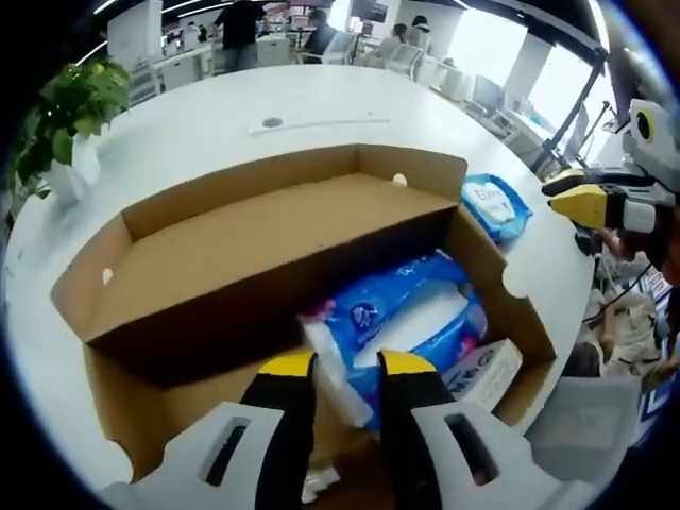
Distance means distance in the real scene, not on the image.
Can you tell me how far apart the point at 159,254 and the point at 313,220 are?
0.130 metres

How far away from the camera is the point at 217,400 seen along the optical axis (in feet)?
0.413

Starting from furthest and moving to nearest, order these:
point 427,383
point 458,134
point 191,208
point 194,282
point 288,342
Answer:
1. point 458,134
2. point 191,208
3. point 288,342
4. point 194,282
5. point 427,383

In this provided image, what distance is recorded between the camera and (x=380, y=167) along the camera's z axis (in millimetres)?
238

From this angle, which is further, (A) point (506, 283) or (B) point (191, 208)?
(B) point (191, 208)

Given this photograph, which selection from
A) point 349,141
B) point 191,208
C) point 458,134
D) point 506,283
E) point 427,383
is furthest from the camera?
point 458,134

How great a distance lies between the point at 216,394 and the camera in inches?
5.05

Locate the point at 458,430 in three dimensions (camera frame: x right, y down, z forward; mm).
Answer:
(35, 57, 48)

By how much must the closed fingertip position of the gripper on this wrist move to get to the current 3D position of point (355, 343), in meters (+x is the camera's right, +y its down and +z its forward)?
(0.007, 0.005, 0.006)

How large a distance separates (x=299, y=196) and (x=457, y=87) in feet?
16.042

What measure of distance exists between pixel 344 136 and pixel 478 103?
2576 millimetres

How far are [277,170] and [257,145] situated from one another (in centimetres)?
12.8

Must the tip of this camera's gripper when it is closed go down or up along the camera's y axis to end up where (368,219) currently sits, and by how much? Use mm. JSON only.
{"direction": "up", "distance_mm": 72}

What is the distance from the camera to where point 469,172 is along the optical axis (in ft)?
1.198

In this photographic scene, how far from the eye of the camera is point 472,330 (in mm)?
140

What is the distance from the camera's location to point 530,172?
19.34 inches

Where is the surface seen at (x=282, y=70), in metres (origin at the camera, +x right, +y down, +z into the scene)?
(-0.244, -0.671, 0.595)

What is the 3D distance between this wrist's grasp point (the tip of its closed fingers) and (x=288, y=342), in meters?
0.063

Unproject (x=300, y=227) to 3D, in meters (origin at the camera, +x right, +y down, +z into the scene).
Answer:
(-0.031, -0.016, 0.141)

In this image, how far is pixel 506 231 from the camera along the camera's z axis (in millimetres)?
241

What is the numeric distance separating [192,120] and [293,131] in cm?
25.9

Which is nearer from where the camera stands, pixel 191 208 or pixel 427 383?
pixel 427 383

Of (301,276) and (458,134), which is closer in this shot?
(301,276)

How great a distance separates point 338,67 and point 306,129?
0.664 metres

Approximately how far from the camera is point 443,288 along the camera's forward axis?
160mm

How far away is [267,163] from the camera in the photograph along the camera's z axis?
21.5cm

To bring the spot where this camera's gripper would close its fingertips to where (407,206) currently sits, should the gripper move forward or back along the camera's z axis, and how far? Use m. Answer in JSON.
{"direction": "forward", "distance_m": 0.034}
